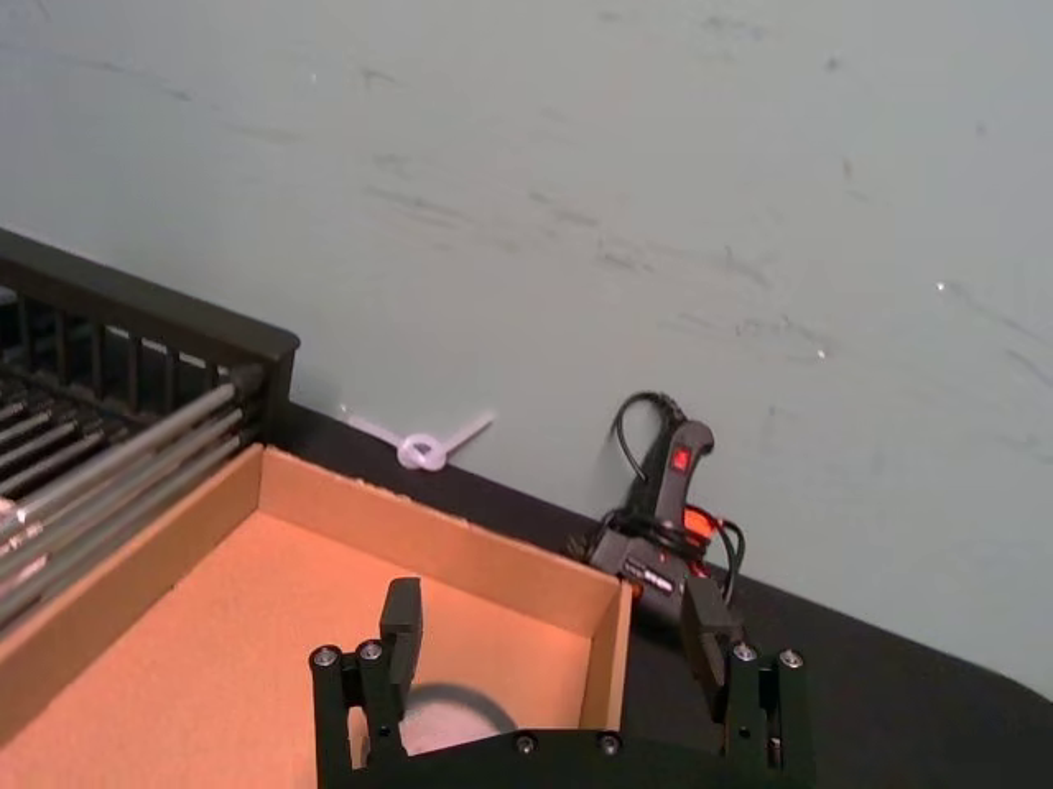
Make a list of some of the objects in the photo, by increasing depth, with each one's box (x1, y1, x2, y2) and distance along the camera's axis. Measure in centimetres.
cardboard box: [0, 447, 630, 787], 25.6 cm
black dish rack: [0, 228, 299, 500], 34.1 cm

